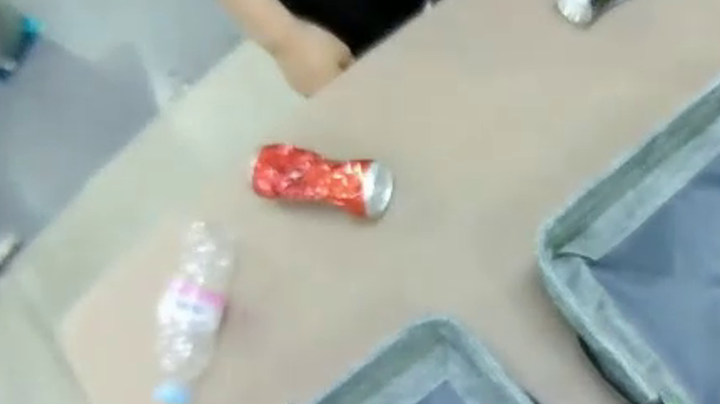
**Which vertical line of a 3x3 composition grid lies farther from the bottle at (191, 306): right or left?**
right

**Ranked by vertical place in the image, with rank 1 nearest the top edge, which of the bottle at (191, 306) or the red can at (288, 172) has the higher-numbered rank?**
the bottle

